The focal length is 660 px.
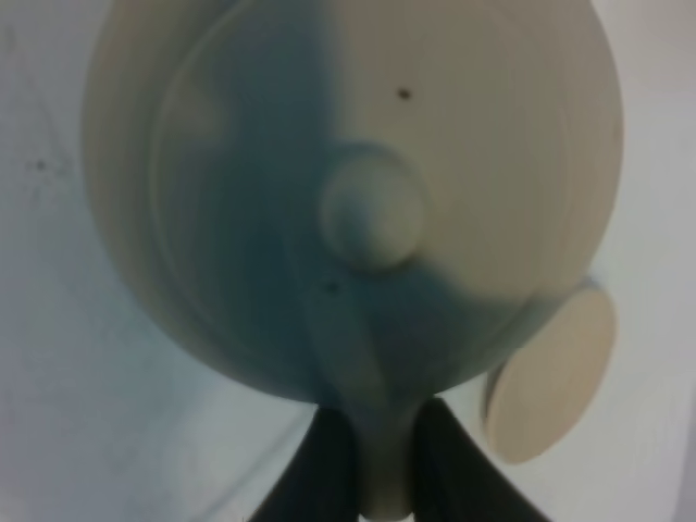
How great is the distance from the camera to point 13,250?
179mm

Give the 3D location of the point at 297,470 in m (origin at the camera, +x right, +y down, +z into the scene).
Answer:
(-0.007, 0.029, 0.092)

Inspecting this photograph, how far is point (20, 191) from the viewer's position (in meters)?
0.18

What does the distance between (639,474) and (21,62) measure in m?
0.57

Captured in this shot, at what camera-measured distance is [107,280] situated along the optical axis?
0.649 ft

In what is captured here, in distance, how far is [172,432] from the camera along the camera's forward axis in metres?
0.23

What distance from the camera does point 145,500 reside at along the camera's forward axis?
0.24m

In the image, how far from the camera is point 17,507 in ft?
0.68

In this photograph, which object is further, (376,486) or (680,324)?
(680,324)

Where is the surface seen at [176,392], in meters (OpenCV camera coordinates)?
(-0.060, 0.045, 0.228)

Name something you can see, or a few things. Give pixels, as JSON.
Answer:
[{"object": "brown teapot", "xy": [359, 185]}]

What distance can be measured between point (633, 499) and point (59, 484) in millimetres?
519

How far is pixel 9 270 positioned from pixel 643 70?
324 millimetres

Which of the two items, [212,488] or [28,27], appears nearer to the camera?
[28,27]

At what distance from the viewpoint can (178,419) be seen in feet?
0.77

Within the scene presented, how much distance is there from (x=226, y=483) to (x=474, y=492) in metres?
0.20

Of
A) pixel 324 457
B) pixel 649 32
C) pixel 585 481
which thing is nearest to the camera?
pixel 324 457

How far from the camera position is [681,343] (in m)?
0.52
